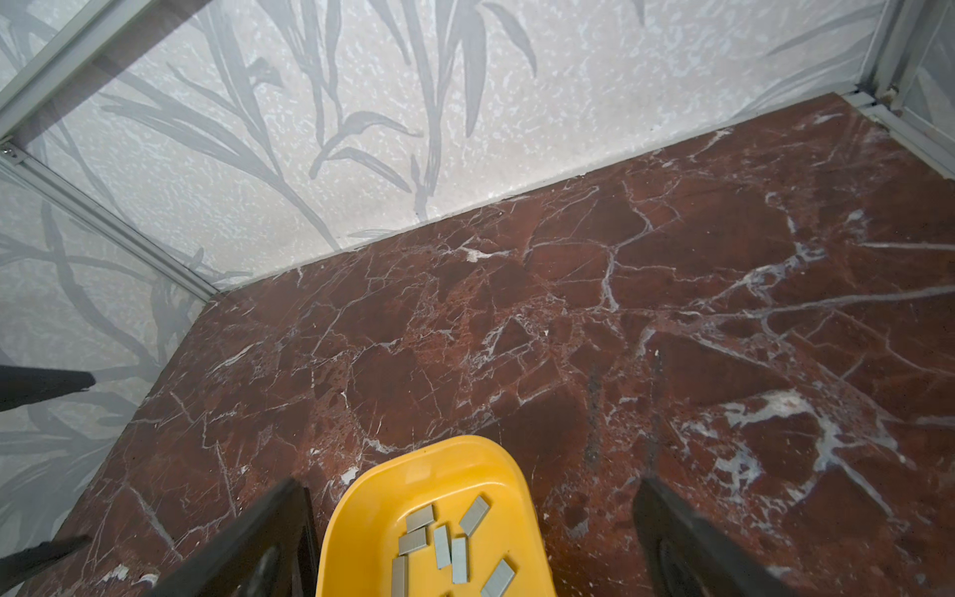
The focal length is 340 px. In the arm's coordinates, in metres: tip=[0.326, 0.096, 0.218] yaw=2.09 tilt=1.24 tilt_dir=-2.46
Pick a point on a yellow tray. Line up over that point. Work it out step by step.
Yellow tray: pixel (462, 467)
Going straight down, the gripper lands at: (584, 569)
Gap right in the image ≈ -0.078 m
Gap up in the image ≈ 0.064 m
Image right, in the arm's axes = (cos(yaw), sin(yaw)) = (cos(2.09), sin(2.09)) = (-0.496, 0.868)
Image up, in the arm's axes = (-sin(yaw), cos(yaw)) = (-0.868, -0.496)
Move = gap right × image right + gap up × image up = -0.078 × (-0.496, 0.868) + 0.064 × (-0.868, -0.496) = (-0.017, -0.099) m
New position = tip + move = (0.326, 0.096) + (-0.017, -0.099) = (0.309, -0.003) m
Length of the move = √((-0.017)² + (-0.099)²) = 0.100 m
Already lined up (within 0.02 m)? 0.100 ≥ 0.02, so no
